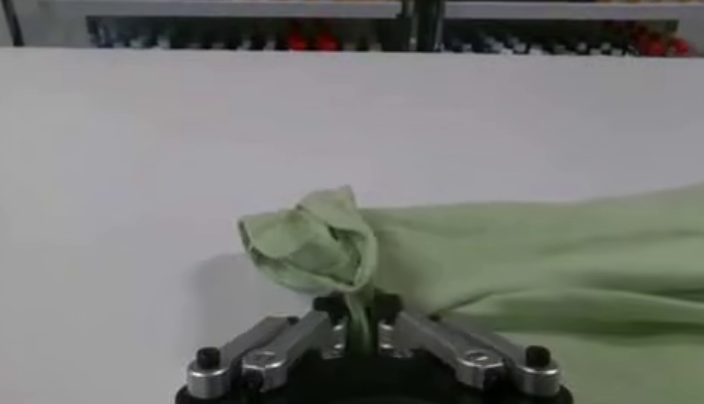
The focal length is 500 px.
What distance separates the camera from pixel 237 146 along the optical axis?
0.382 metres

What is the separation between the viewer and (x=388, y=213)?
314 mm

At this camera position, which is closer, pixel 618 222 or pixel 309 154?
pixel 618 222

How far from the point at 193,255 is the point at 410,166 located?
0.174m

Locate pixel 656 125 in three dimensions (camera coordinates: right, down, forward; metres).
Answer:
(0.276, -0.070, 0.462)

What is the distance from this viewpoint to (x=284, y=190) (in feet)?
1.094

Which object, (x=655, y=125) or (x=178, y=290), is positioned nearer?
(x=178, y=290)

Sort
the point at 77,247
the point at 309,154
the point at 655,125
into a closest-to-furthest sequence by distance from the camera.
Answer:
1. the point at 77,247
2. the point at 309,154
3. the point at 655,125

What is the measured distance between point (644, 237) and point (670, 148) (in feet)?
0.505

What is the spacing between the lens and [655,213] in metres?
0.333

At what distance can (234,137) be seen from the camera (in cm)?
39.4

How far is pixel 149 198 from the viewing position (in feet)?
1.040

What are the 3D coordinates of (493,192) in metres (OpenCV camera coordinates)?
(0.097, -0.007, 0.348)

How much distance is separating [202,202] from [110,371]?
0.428ft

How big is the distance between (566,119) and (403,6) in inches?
34.82

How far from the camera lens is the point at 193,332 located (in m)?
0.227

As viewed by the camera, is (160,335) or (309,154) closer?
(160,335)

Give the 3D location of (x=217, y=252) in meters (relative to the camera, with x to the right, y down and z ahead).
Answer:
(-0.075, 0.028, 0.275)

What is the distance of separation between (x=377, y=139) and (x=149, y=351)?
24.7 centimetres

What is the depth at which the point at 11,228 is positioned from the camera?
0.281 m

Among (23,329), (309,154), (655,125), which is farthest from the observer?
(655,125)

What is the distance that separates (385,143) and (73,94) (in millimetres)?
300

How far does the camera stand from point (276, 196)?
1.069ft
